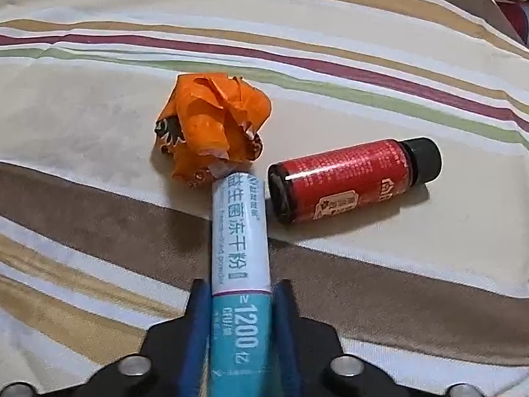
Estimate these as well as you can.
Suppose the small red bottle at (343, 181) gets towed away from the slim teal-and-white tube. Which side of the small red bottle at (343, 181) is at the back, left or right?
Left
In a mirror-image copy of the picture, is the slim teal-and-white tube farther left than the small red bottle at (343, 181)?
No
